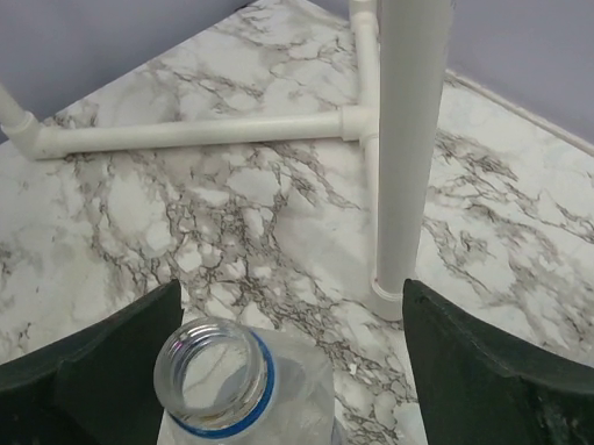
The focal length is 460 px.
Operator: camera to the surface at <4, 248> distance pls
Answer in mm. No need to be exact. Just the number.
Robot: 445
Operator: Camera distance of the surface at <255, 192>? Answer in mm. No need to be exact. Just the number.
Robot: 446
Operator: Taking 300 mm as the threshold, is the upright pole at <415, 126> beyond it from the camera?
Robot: no
